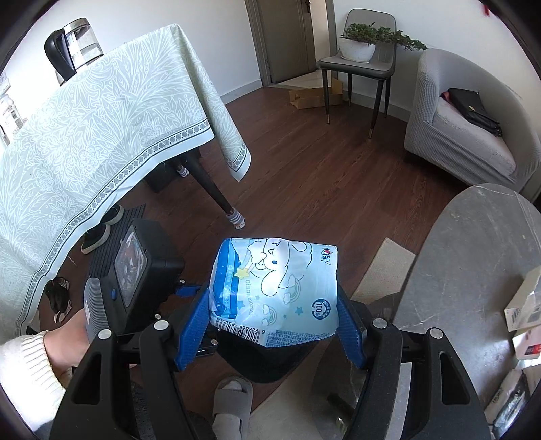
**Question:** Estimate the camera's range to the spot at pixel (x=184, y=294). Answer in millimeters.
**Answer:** About 248 millimeters from the camera.

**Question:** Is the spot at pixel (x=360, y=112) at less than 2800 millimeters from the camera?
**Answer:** yep

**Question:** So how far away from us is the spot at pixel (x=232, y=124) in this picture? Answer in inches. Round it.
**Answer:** I'd estimate 17 inches.

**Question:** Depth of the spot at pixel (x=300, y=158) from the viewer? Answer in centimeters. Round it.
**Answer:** 101 centimeters, roughly.

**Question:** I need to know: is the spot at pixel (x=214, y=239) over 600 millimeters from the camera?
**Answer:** yep

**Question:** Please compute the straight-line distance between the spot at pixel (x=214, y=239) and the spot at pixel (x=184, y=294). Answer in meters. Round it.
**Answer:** Close to 0.57 meters.

